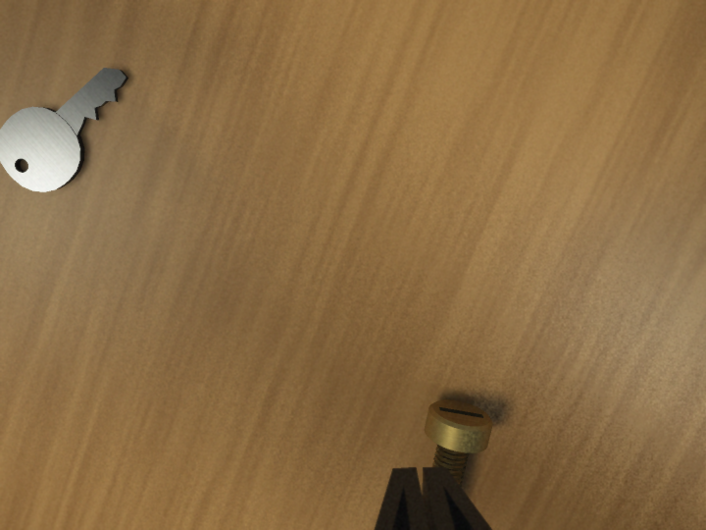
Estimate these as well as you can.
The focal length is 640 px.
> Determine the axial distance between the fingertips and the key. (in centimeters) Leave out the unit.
10.0
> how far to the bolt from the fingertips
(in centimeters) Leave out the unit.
8.7
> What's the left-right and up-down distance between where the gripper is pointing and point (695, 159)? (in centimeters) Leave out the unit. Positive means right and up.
[+8.8, +4.0]
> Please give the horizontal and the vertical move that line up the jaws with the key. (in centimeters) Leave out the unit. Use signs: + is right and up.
[-9.2, +4.6]
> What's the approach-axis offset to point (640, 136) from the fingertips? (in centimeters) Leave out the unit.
9.8
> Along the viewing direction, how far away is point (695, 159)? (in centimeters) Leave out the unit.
18.1
